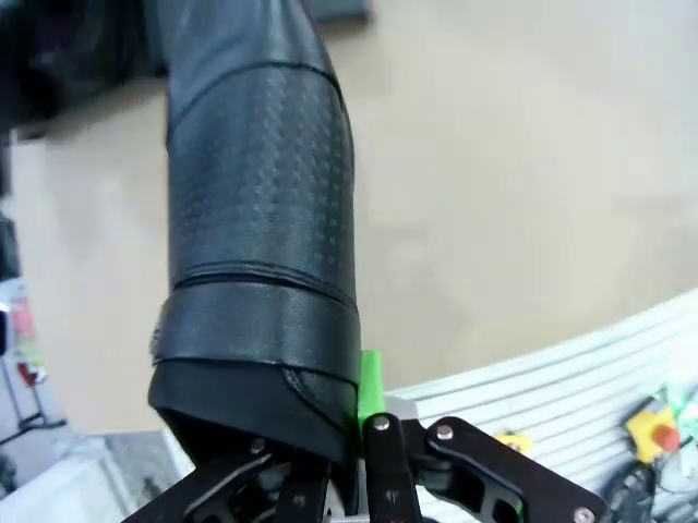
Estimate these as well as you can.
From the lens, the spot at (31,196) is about 39cm away.
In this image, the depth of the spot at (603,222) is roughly 37cm.
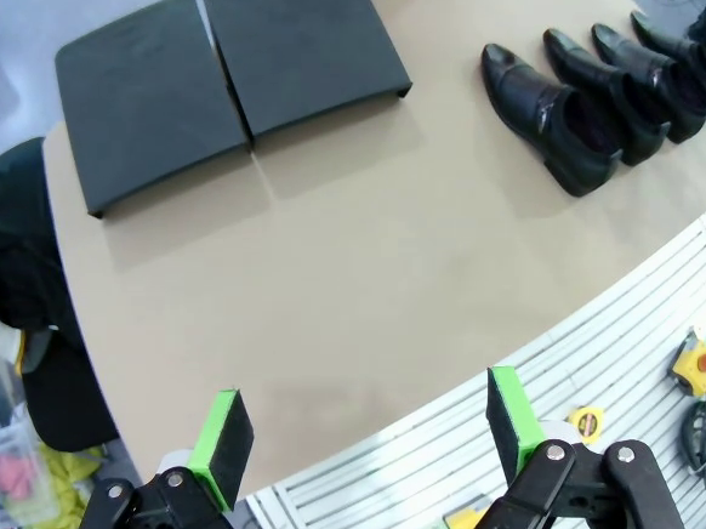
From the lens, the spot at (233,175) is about 55cm away.
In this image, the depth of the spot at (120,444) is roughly 120cm.
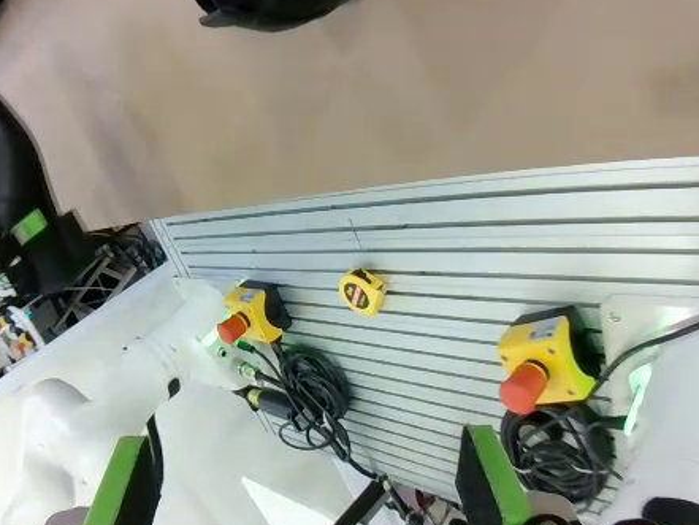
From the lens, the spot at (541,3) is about 28cm away.
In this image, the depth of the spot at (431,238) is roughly 62cm.
